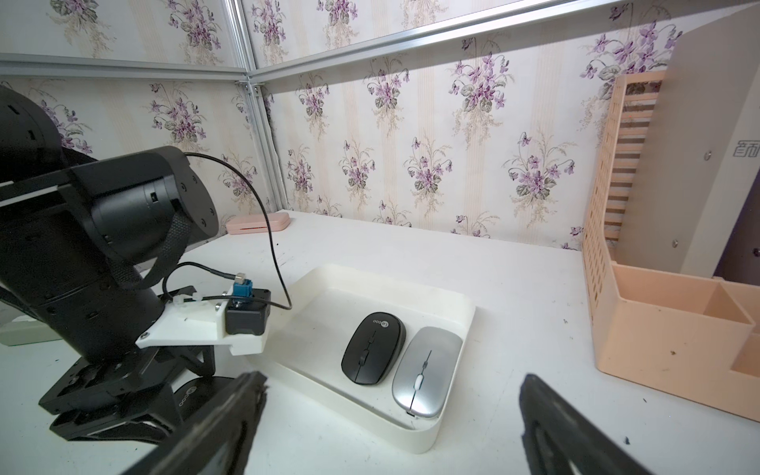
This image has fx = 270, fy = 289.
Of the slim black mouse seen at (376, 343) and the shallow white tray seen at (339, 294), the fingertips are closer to the slim black mouse.
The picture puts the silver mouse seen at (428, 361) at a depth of 30.0 cm.
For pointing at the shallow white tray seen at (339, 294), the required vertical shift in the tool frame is down.
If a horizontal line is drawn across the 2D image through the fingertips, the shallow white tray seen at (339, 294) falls above it.
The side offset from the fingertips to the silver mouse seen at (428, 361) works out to 5.1 cm right.
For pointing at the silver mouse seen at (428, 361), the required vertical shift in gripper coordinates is down.
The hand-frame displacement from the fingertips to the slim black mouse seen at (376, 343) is 0.8 cm left, 16.0 cm down and 16.7 cm forward.
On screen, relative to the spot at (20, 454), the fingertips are higher.
